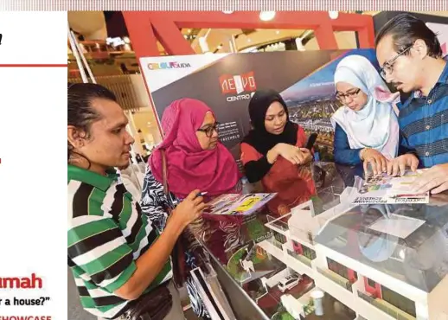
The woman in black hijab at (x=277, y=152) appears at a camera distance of 1.922 m.
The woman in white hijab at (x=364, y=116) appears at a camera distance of 2.002 m.
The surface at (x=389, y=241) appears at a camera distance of 1.578 m.
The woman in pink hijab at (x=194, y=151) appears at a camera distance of 1.753 m.
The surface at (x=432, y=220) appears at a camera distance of 1.640 m.
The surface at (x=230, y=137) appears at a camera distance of 1.847 m.
